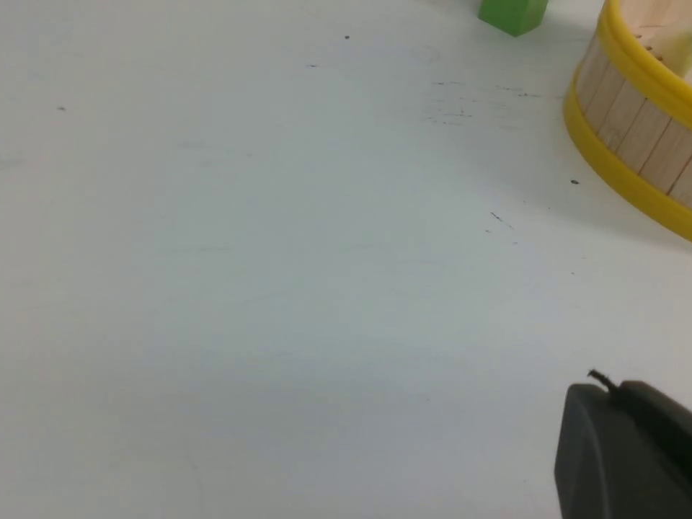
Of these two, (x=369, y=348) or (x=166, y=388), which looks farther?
(x=369, y=348)

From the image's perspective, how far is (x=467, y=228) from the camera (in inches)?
12.10

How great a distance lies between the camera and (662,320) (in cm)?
28.4

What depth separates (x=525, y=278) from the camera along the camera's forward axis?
289 millimetres

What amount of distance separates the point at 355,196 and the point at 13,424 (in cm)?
17.3

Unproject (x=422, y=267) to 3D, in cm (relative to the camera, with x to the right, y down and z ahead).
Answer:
(3.3, 0.3, 28.4)

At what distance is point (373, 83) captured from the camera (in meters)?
0.389

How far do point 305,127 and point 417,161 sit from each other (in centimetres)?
6.1

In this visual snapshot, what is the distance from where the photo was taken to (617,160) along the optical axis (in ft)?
1.128

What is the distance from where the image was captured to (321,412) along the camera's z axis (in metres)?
0.225

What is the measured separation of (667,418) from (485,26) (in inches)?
16.46

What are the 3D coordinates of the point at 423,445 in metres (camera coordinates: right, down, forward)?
(0.027, 0.064, 0.222)

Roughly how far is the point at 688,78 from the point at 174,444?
1.134 ft

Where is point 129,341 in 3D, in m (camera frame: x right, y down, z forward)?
(-0.077, 0.029, 0.233)

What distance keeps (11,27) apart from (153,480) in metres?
0.289

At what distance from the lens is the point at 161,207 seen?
28.5cm

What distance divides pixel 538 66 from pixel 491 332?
0.246 metres

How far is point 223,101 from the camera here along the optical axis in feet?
1.149

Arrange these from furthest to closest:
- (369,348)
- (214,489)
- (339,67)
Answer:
(339,67)
(369,348)
(214,489)

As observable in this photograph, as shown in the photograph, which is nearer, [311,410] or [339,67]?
[311,410]

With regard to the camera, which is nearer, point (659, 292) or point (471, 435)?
point (471, 435)

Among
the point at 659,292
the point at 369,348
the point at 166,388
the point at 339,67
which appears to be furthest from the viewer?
the point at 339,67

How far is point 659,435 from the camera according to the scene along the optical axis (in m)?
0.096
